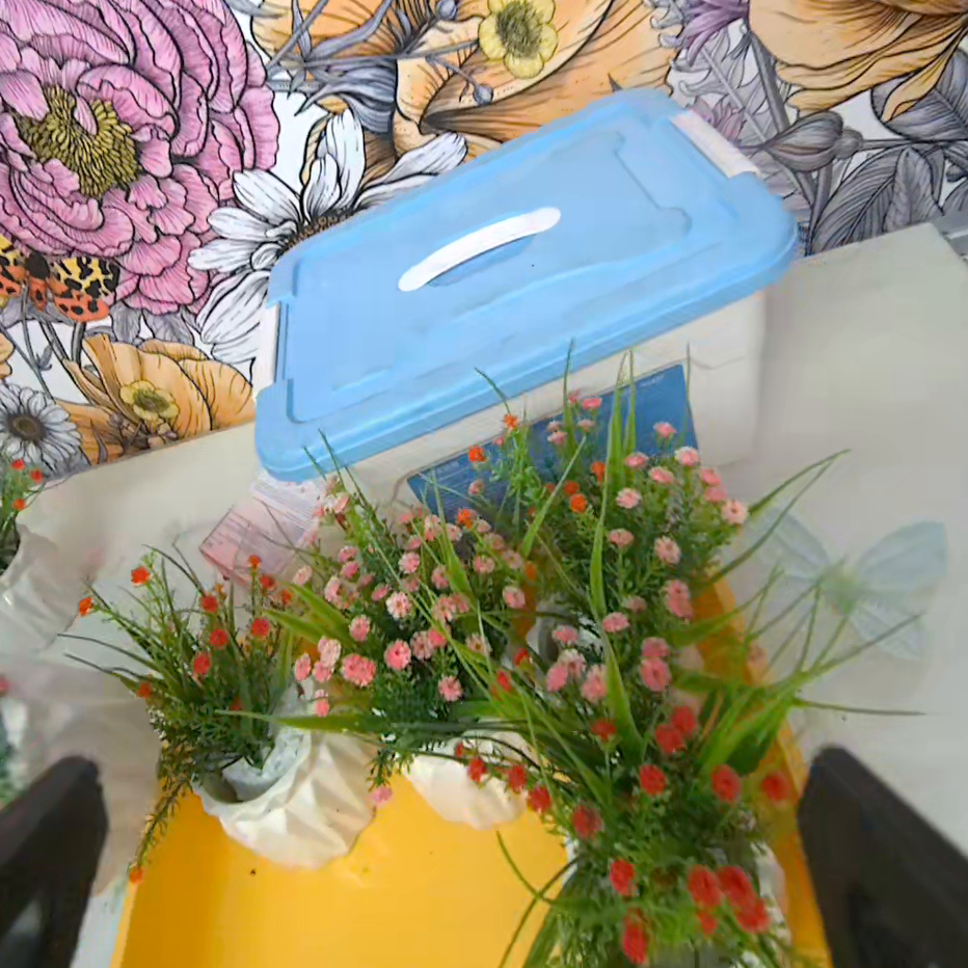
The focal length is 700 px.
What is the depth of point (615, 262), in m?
0.384
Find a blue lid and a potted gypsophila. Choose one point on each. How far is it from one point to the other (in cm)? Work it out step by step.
Blue lid: at (610, 230), depth ≈ 40.6 cm
Potted gypsophila: at (277, 779), depth ≈ 41.0 cm
Gap in the image plane ≈ 35.7 cm
Depth gap = 41.0 - 40.6 = 0.4 cm
Distance = √(gap in the image plane² + depth gap²) = √(35.7² + 0.4²) = 35.7 cm
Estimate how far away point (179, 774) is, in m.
0.387
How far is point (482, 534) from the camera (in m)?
0.336
